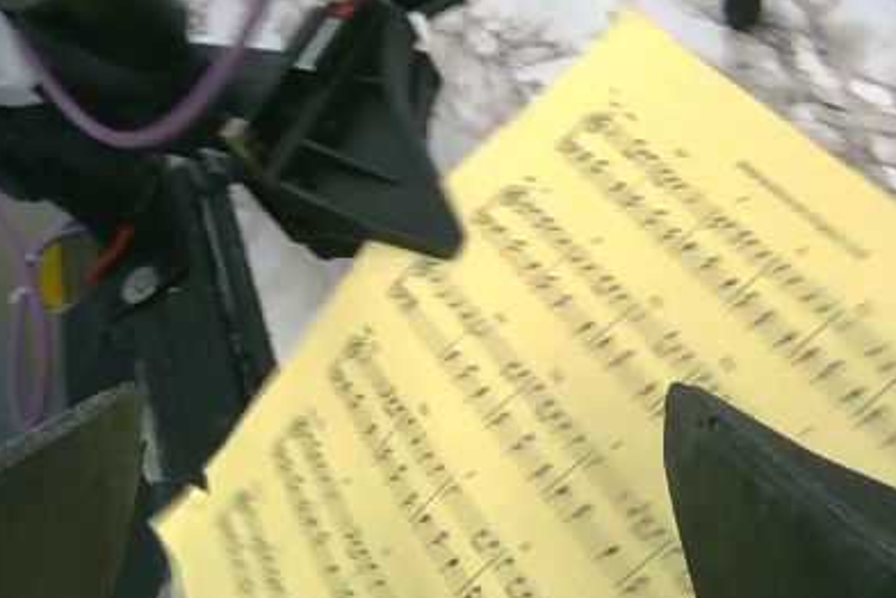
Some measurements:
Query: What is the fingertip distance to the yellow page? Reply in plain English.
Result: Around 0.151 m, I'd say.
